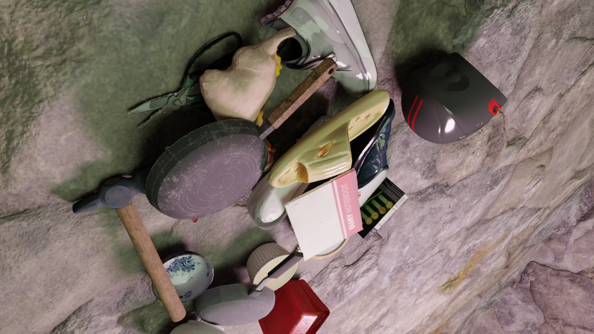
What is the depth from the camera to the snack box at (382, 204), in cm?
104.5
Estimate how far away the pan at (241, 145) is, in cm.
64.1
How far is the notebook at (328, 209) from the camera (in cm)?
86.1
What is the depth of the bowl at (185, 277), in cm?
81.2
